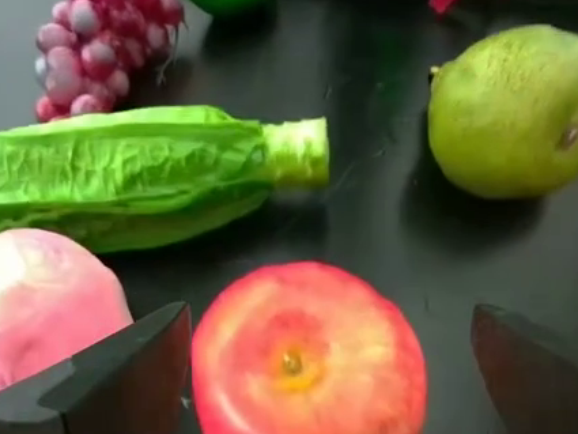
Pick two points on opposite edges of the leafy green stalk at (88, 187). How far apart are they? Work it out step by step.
Real span ≈ 5.9 cm
Endpoints: (80, 116), (96, 251)
Apparent span = √((96 − 80)² + (251 − 116)²) = 136 px
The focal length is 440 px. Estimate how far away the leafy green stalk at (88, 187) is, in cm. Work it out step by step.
Depth = focal length × real span / apparent span = 440 × 5.9 / 136 = 19.1 cm
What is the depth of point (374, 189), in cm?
22.5
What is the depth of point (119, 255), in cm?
21.3
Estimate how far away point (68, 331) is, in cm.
13.5
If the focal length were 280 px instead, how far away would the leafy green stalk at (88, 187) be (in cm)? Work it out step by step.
Depth = focal length × real span / apparent span = 280 × 5.9 / 136 = 12.1 cm
